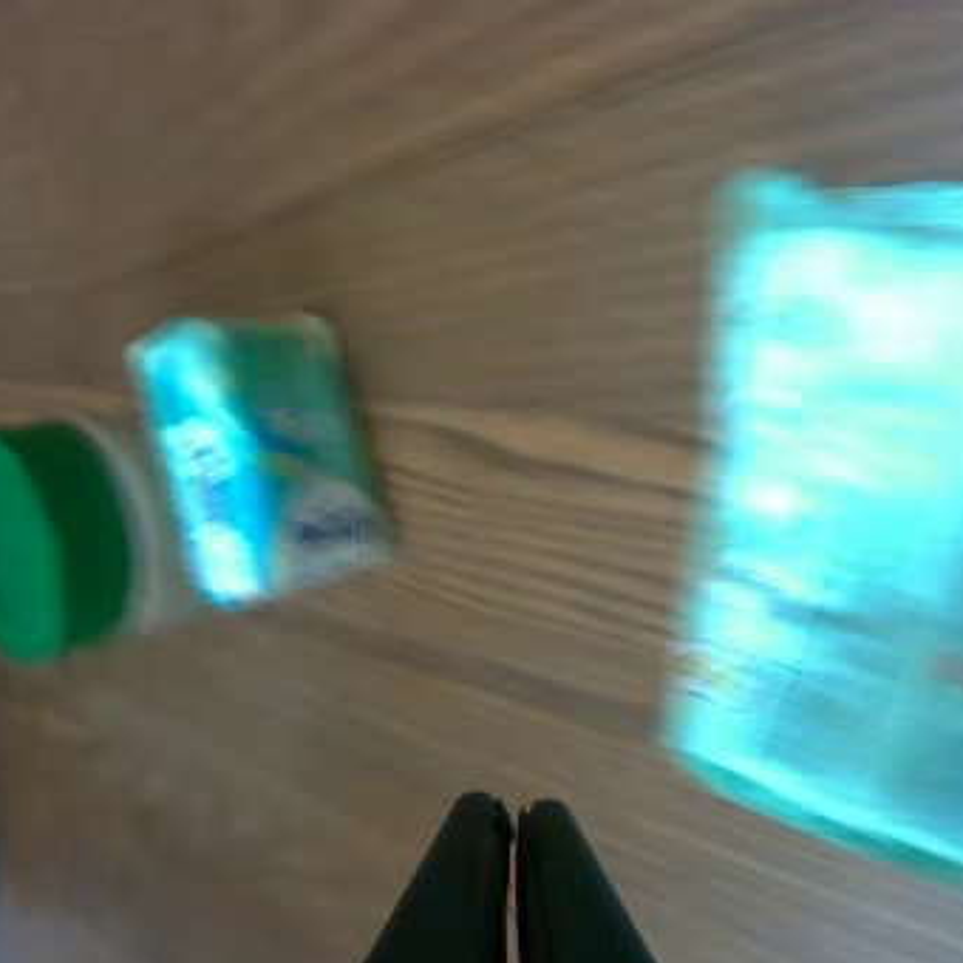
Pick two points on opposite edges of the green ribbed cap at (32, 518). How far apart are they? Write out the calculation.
True span ~ 6.1 cm
Edges: (14, 428), (59, 653)
Span in the image = sqrt((59 - 14)**2 + (653 - 428)**2) = 229 px
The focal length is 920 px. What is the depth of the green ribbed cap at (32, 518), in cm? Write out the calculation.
Depth = focal length * true span / span in the image = 920 * 6.1 / 229 = 24.5 cm
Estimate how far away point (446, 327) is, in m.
0.250
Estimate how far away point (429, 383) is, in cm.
25.8
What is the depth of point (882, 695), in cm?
16.9
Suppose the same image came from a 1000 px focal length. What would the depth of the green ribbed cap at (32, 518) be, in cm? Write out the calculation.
Depth = focal length * true span / span in the image = 1000 * 6.1 / 229 = 26.6 cm
